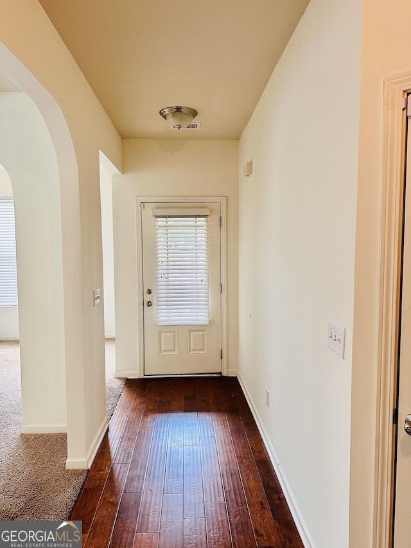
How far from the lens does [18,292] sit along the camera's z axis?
8.45 ft

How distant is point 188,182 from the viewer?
3658mm

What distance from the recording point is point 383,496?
3.97 ft

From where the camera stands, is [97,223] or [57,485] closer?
[57,485]

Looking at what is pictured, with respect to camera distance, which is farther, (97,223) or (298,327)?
(97,223)

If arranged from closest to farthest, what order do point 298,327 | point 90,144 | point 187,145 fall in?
point 298,327, point 90,144, point 187,145

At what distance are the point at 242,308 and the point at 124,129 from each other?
2263 millimetres

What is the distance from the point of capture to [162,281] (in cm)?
372

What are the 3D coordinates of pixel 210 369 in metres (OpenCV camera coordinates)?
(0.07, 1.16, 3.86)

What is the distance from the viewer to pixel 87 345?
230cm

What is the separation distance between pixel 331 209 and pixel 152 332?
285 centimetres

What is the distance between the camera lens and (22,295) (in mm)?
2578

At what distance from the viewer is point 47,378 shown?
8.61 feet

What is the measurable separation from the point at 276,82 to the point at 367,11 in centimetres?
109

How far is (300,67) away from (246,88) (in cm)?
82

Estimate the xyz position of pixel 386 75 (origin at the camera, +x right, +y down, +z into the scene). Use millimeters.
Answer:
(640, -700, 1124)

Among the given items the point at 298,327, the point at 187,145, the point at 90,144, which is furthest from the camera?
the point at 187,145

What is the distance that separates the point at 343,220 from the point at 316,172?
376mm

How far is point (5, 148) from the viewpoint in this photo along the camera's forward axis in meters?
2.47

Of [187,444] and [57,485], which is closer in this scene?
[57,485]

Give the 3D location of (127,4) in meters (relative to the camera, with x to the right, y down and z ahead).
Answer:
(-0.38, -1.32, 1.56)

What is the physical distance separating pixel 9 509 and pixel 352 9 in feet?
9.65

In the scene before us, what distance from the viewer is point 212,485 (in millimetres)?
2066
